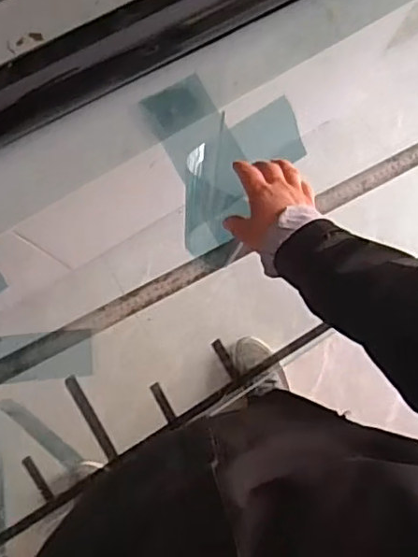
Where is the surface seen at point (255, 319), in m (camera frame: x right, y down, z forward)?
(0.118, 0.095, 1.499)

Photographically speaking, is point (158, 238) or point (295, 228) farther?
point (158, 238)

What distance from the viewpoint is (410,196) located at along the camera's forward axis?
1.618 m

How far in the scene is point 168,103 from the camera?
828 millimetres

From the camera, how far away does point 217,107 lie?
82.6cm

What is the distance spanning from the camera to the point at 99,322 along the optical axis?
2.603 ft

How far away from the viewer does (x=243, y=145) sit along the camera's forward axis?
814 millimetres

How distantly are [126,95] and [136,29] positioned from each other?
97mm

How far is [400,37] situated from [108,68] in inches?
40.34

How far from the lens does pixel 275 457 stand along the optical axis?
1.241ft

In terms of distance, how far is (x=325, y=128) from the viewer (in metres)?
1.496

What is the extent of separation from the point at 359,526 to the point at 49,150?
28.30 inches

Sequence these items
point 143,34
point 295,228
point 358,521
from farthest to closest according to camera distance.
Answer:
point 143,34
point 295,228
point 358,521

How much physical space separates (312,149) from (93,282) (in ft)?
2.235

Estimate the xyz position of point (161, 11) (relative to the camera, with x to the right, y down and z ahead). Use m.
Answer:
(-0.069, -0.386, 0.789)

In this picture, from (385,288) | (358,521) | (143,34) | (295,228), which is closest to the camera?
(358,521)

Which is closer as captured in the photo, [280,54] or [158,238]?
[280,54]

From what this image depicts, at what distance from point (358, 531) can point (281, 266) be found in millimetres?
363

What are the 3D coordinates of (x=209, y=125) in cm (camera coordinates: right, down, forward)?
(0.0, -22.3, 81.4)

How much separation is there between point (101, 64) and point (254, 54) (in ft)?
0.744

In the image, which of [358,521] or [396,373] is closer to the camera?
[358,521]

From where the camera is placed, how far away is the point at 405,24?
1490mm

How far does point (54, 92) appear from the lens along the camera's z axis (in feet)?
2.701
